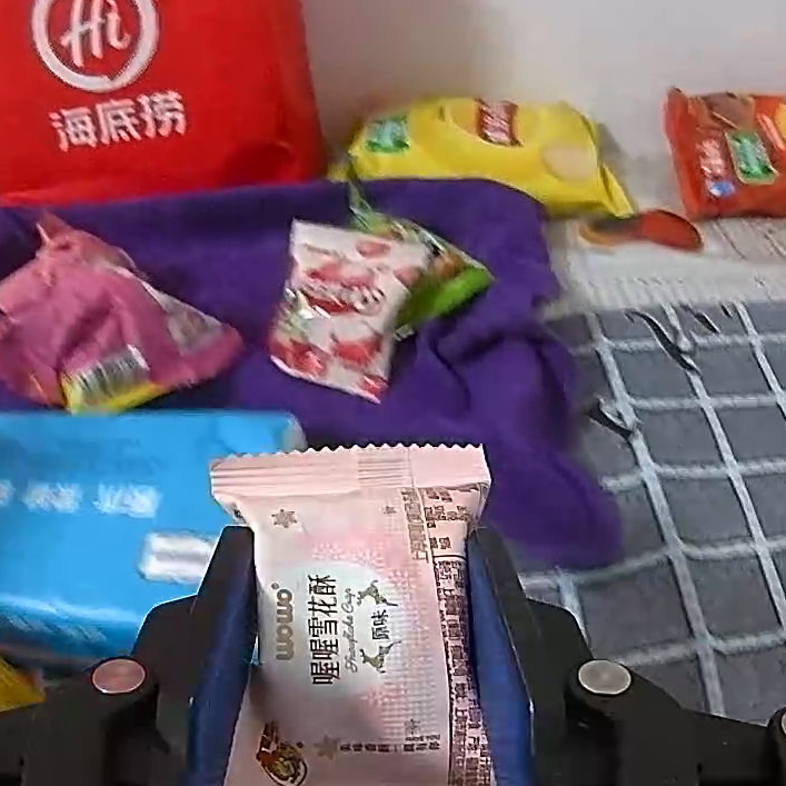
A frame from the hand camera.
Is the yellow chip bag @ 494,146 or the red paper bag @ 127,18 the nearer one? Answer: the red paper bag
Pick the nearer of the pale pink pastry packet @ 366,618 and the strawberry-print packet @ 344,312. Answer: Going with the pale pink pastry packet.
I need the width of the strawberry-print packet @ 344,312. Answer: roughly 5.7 cm
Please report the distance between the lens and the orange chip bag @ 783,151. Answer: The orange chip bag @ 783,151 sits about 39.9 cm away.
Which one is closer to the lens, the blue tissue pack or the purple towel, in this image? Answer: That would be the blue tissue pack.
